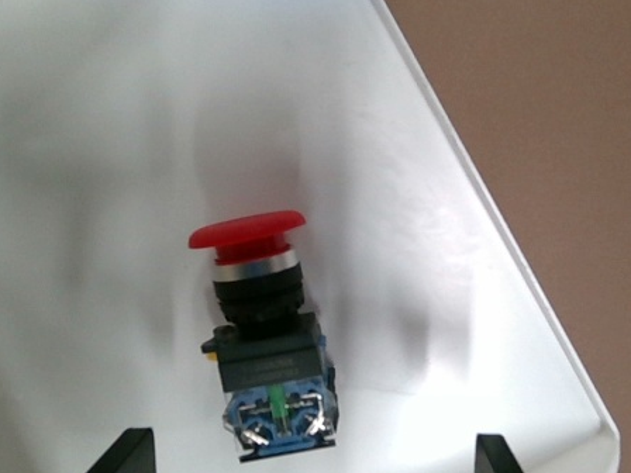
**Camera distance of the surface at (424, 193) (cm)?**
approximately 20.2cm

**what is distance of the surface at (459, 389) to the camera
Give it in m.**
approximately 0.206m

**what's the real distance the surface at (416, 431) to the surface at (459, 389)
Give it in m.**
approximately 0.024m

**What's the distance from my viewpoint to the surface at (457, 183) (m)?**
approximately 0.202m

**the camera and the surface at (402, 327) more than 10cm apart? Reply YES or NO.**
YES

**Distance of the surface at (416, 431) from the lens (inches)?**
approximately 8.2in

